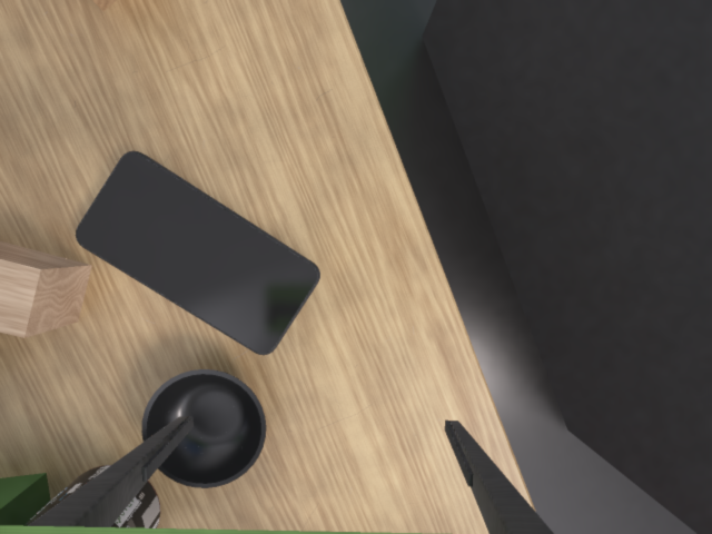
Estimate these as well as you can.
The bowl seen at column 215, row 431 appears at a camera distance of 26.0 cm.
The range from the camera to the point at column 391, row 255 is 26.3 cm.
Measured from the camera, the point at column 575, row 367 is 90.4 cm away.
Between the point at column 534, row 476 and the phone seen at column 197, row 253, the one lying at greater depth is the point at column 534, row 476.
